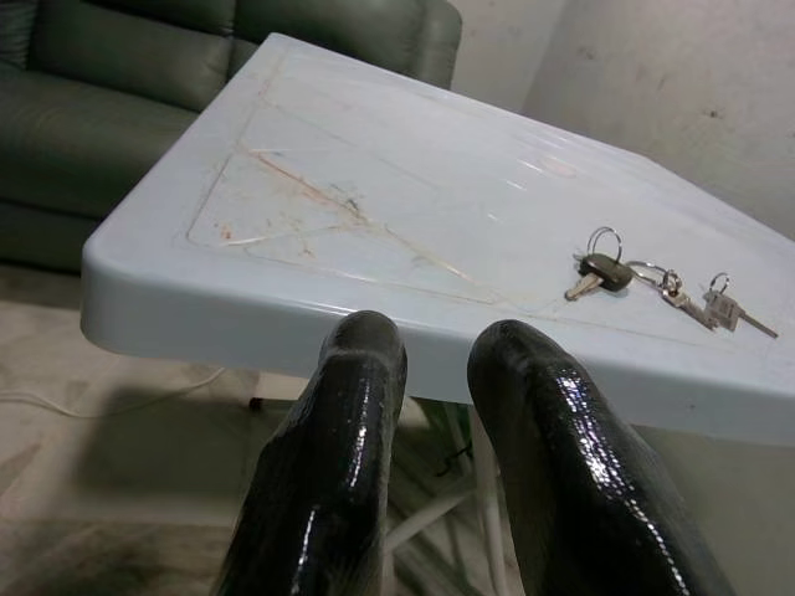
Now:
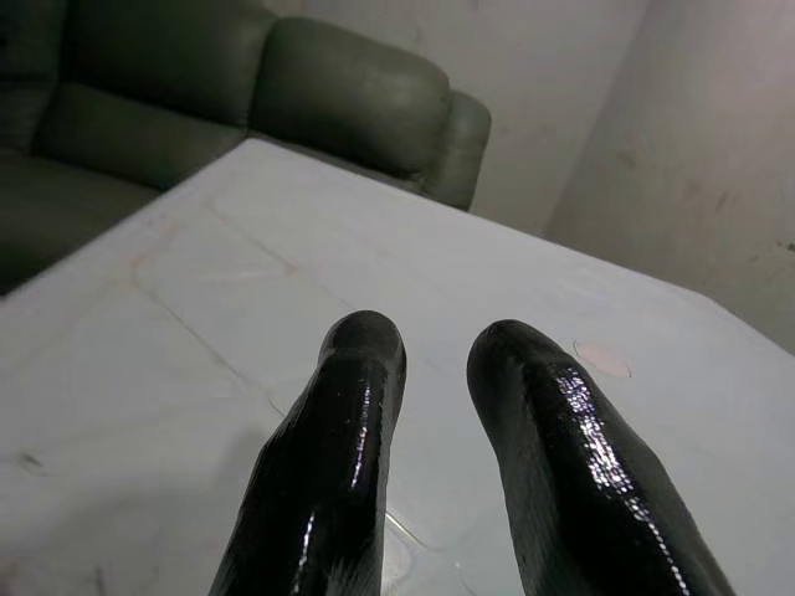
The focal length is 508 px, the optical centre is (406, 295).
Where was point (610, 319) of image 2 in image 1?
[566, 158]
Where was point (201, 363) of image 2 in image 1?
[323, 137]
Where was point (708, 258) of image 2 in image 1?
[650, 133]
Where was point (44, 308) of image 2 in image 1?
[228, 106]
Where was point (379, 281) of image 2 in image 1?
[402, 120]
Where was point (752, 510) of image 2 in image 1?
[645, 231]
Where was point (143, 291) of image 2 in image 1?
[270, 106]
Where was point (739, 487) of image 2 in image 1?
[641, 224]
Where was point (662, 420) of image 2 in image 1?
[597, 198]
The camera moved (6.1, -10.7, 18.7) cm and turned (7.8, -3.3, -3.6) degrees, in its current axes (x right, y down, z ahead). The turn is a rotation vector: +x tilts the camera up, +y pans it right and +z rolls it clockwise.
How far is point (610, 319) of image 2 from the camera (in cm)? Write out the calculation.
Match in image 1: (566, 158)
Lens distortion: small
Without the rotation = (566, 158) rotated by (-7.8, 3.3, 3.6) degrees = (600, 239)
Parallax in y = 239 - 319 = -80 px
Pixels from centre = 239 - 295 = -56 px
Depth = (focal length · move down - pixels from centre · move ahead) / parallax = (508 · (-10.7) - (-56) · 18.7) / (-80) = (-5435.6 - (-1047.2)) / (-80) = -4388.4 / (-80) = 54.9 cm
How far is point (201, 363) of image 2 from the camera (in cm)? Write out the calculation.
Match in image 1: (323, 137)
Lens distortion: small
Without the rotation = (323, 137) rotated by (-7.8, 3.3, 3.6) degrees = (363, 207)
Parallax in x = 363 - 201 = 162 px
Pixels from centre = 363 - 406 = -43 px
Depth = (focal length · move right - pixels from centre · move ahead) / parallax = (508 · 6.1 - (-43) · 18.7) / 162 = (3098.8 - (-804.1)) / 162 = 3902.9 / 162 = 24.1 cm
